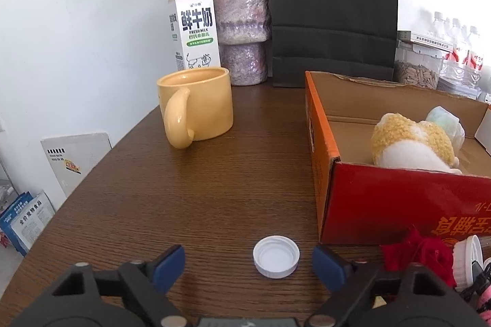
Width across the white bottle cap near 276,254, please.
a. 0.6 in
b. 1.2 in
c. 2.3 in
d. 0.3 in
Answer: b.
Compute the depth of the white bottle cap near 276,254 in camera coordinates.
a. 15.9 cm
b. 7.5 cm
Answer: a.
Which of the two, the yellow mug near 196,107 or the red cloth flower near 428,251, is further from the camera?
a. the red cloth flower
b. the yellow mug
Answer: b.
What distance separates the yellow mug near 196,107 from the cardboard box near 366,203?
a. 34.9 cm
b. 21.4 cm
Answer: b.
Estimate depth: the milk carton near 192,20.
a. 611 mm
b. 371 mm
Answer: b.
